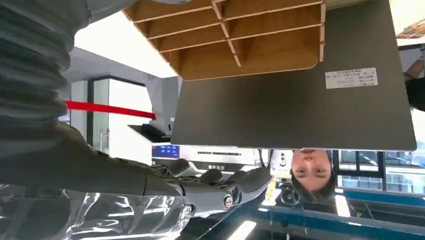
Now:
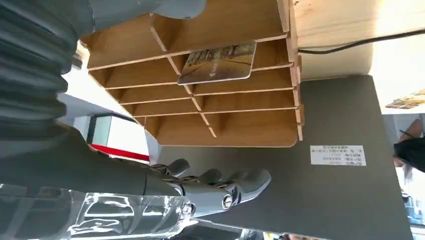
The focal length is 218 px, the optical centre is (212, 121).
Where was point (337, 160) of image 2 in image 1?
[350, 82]
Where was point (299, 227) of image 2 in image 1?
[317, 142]
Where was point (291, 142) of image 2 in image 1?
[312, 64]
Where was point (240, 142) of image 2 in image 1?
[264, 68]
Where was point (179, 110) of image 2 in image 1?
[206, 39]
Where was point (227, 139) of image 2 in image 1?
[251, 67]
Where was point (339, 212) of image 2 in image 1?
[352, 126]
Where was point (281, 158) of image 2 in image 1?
[298, 86]
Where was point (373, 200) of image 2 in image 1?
[382, 113]
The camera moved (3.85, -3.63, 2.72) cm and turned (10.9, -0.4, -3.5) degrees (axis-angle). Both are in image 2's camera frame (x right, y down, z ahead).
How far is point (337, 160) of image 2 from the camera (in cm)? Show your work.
In image 1: (350, 82)
Lens distortion: small
With the camera's turn undone = (350, 82) rotated by (-10.9, 0.4, 3.5) degrees = (351, 132)
Parallax in y = 132 - 160 = -28 px
Pixels from centre = 132 - 121 = 11 px
Depth = (focal length * move down - pixels from centre * move ahead) / parallax = (218 * (-3.63) - 11 * 2.72) / (-28) = (-791.34 - 29.92) / (-28) = -821.26 / (-28) = 29.3 cm
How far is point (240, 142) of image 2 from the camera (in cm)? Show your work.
In image 1: (264, 68)
Lens distortion: small
With the camera's turn undone = (264, 68) rotated by (-10.9, 0.4, 3.5) degrees = (266, 114)
Parallax in y = 114 - 142 = -28 px
Pixels from centre = 114 - 121 = -7 px
Depth = (focal length * move down - pixels from centre * move ahead) / parallax = (218 * (-3.63) - (-7) * 2.72) / (-28) = (-791.34 - (-19.04)) / (-28) = -772.3 / (-28) = 27.6 cm
